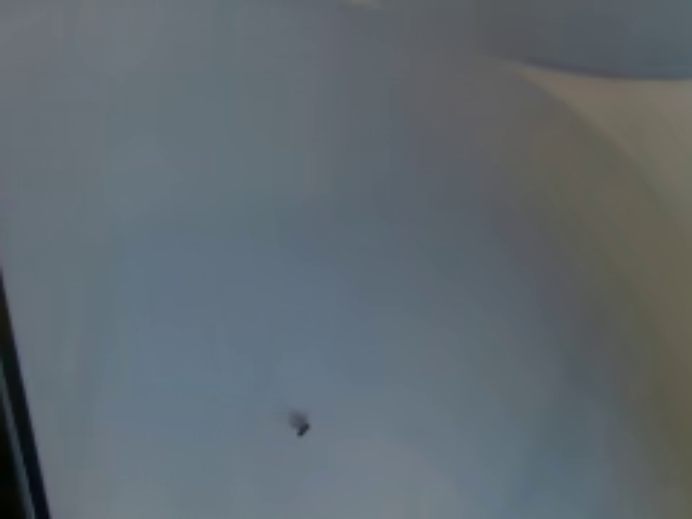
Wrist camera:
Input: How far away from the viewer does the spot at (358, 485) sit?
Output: ~8.2 centimeters.
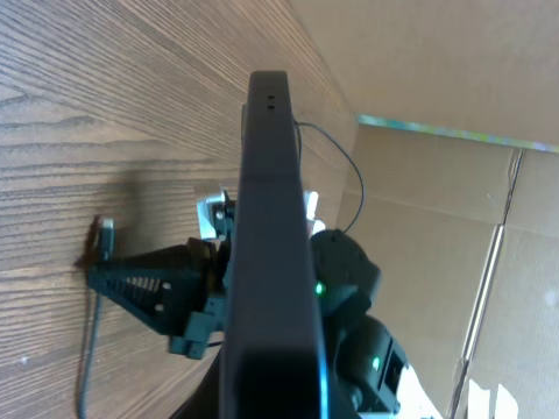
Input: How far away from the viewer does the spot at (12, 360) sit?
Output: ~27.2 centimeters.
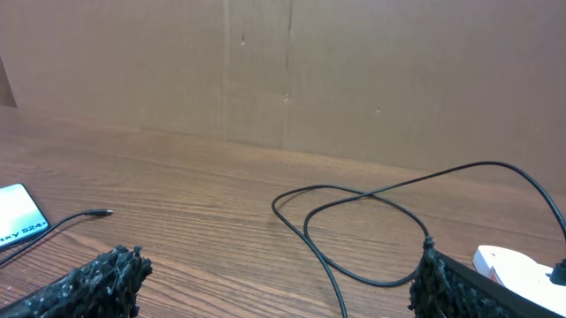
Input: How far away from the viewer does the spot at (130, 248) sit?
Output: ~35.1 centimeters.
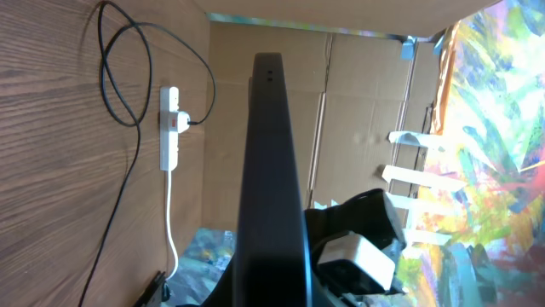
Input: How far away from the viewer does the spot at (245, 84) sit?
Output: ~103.5 centimeters.
